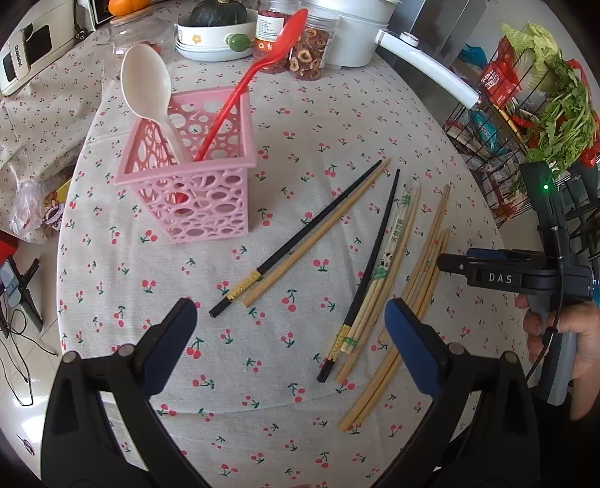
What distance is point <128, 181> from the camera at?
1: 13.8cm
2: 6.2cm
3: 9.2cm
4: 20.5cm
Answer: 3
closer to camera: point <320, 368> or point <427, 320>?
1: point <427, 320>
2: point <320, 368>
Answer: 2
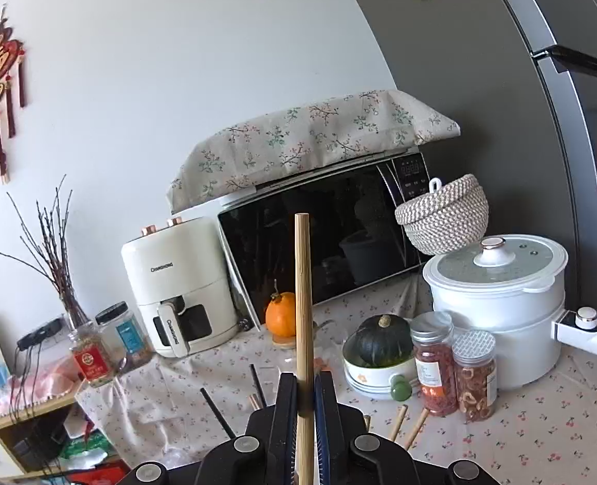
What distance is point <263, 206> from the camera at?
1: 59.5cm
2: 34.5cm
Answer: 1
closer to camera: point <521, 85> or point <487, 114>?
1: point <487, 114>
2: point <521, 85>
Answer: 2
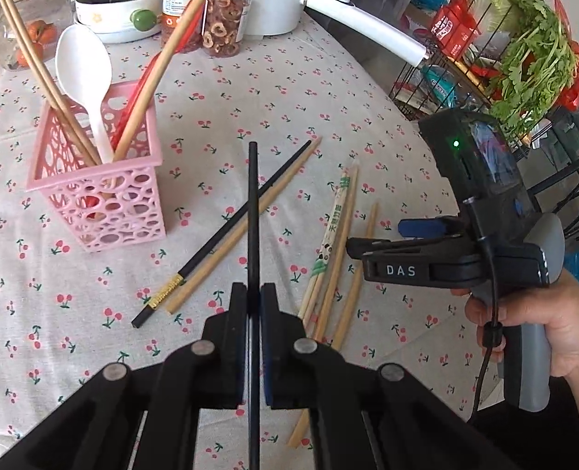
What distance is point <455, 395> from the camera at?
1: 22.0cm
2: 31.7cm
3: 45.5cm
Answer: 1
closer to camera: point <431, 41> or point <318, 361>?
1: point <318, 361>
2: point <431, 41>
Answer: 1
